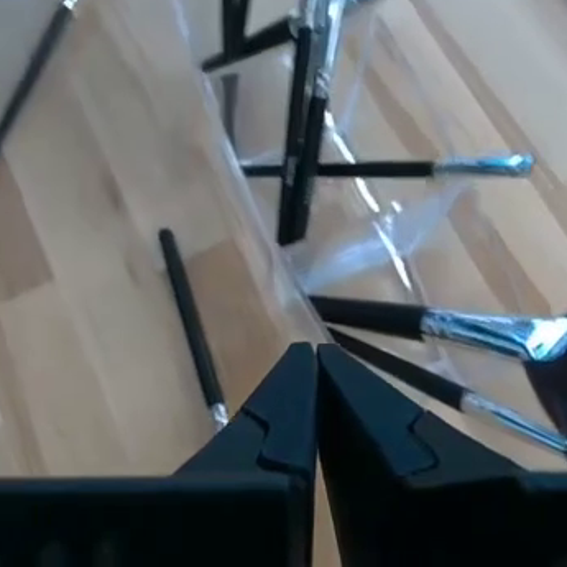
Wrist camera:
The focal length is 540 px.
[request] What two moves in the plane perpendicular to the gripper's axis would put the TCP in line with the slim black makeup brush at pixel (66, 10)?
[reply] left 11.8 cm, then up 8.7 cm
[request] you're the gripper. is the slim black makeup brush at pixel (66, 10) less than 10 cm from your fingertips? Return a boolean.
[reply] false
